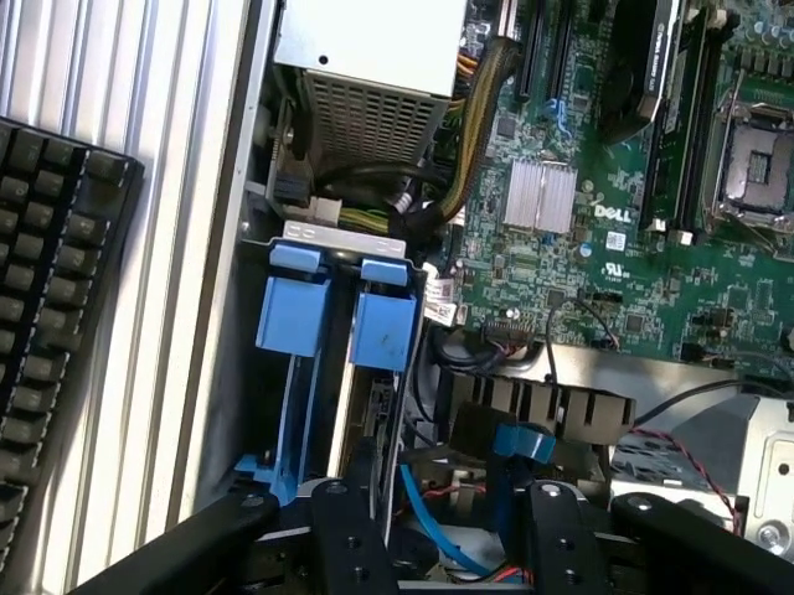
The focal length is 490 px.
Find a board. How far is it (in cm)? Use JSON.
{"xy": [514, 273], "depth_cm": 32.6}
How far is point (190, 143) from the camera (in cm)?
32.7
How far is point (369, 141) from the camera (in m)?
0.23
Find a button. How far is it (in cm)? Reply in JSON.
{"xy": [26, 149], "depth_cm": 28.5}
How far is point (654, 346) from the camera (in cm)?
33.6
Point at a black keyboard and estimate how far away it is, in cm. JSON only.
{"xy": [70, 192], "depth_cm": 29.1}
